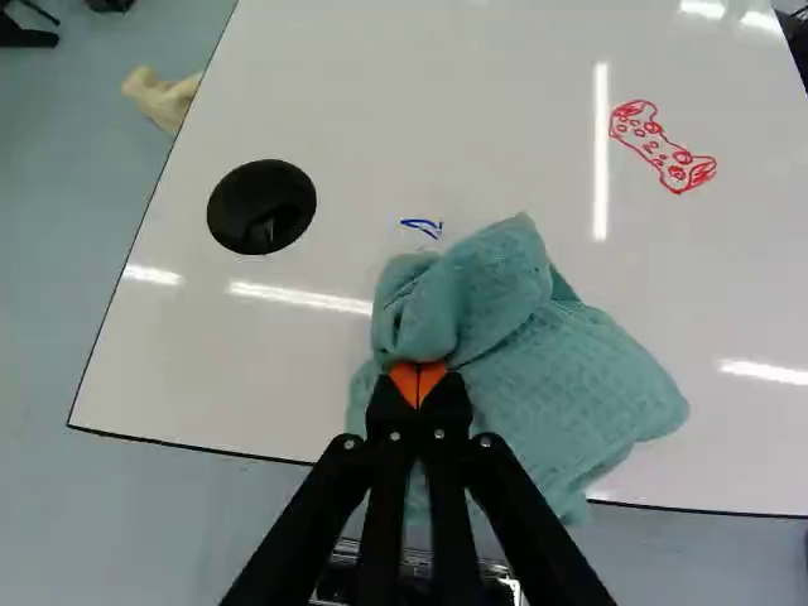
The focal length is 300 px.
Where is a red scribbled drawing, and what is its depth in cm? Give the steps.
Pixel: (662, 144)
Endpoints: (617, 106), (701, 184)
Apparent size = sqrt((701 - 617)**2 + (184 - 106)**2) = 115 px
Physical size ~ 10.1 cm
Distance = focal length * physical size / apparent size = 300 * 10.1 / 115 = 26.3 cm
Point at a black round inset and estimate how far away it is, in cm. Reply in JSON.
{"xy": [260, 205], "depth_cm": 24.6}
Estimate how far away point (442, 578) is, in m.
0.081
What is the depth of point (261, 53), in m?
0.291
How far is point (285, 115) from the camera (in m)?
0.270
